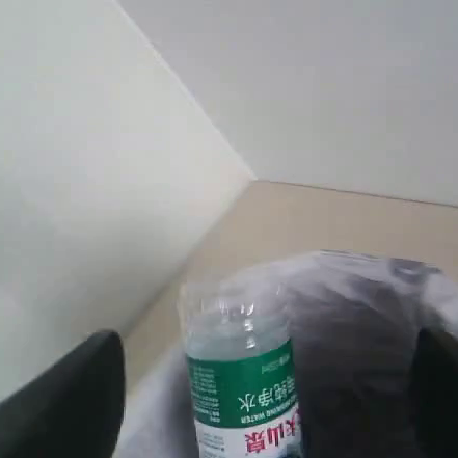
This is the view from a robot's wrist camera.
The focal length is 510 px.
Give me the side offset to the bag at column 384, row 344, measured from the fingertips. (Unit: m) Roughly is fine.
Right 0.08 metres.
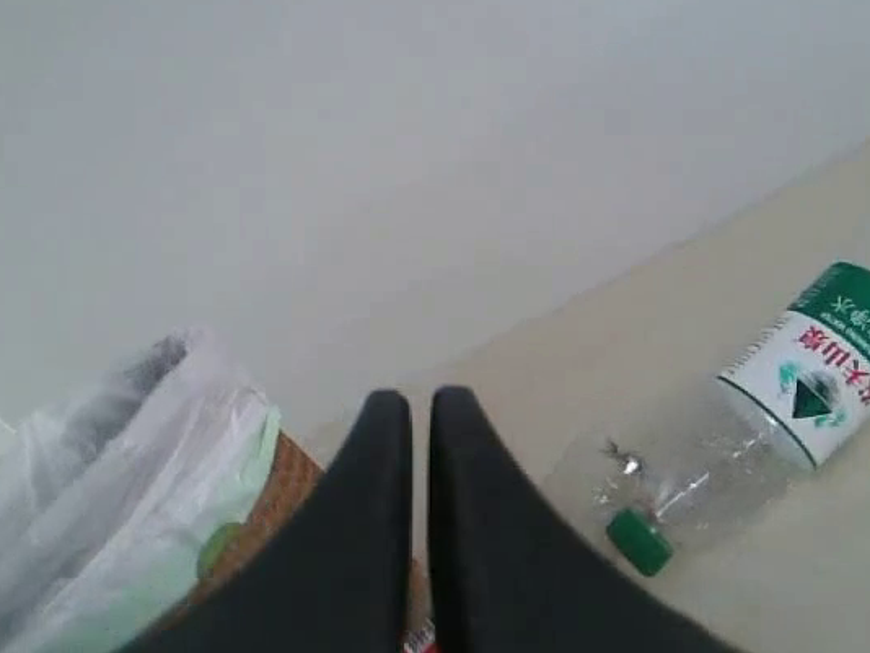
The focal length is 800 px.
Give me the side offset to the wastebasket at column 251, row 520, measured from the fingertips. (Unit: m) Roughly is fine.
Left 0.09 metres.
